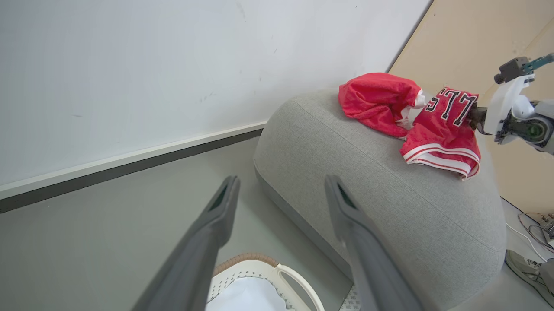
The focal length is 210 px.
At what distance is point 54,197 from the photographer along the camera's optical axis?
461mm

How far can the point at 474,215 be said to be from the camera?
0.36m

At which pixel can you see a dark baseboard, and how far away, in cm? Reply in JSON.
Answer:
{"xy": [130, 167], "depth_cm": 56.6}

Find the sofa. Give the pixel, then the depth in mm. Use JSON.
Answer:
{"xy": [376, 198], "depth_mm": 404}

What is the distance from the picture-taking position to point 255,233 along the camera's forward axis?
1.910 feet

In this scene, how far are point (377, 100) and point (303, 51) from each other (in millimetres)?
443

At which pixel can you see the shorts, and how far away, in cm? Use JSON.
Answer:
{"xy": [375, 101], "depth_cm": 44.6}

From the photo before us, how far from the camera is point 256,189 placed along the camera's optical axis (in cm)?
70.2

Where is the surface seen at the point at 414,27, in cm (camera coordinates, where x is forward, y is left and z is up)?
(137.2, -92.8, 93.5)

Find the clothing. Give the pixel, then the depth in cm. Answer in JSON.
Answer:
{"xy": [437, 142], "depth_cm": 38.8}

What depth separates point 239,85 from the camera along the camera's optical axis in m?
0.66

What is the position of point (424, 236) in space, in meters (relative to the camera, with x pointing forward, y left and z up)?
(0.368, -0.263, -0.128)

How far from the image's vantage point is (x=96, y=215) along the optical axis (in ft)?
1.54

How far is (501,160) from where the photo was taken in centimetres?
124.9

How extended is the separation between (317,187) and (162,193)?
1.362 ft

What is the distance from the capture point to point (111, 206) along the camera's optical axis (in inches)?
19.54

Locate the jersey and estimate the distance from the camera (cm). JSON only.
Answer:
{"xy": [448, 110], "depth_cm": 38.2}

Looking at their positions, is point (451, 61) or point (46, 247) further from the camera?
point (451, 61)

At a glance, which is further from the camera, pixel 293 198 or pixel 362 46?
pixel 362 46

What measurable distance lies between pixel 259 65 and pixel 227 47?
0.14m

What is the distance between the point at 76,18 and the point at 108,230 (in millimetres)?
413

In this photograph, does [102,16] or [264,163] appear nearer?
[102,16]

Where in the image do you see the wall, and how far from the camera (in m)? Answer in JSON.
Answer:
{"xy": [130, 64], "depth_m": 0.412}
